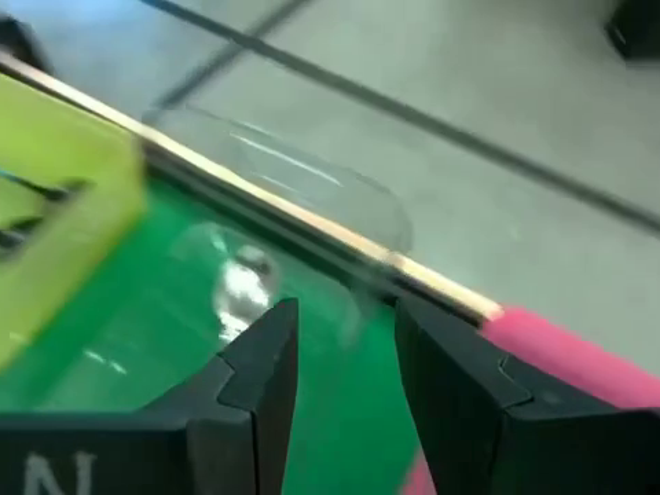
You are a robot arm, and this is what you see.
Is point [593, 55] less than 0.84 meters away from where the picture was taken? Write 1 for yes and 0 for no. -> 0
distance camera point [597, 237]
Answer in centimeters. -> Roughly 140.9 centimeters.
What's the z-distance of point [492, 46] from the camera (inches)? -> I'd estimate 75.3 inches.
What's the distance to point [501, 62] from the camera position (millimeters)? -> It's roughly 1854 millimeters from the lens.
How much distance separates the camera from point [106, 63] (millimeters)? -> Depth: 1685 millimeters.
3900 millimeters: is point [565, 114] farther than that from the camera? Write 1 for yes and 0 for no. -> 0
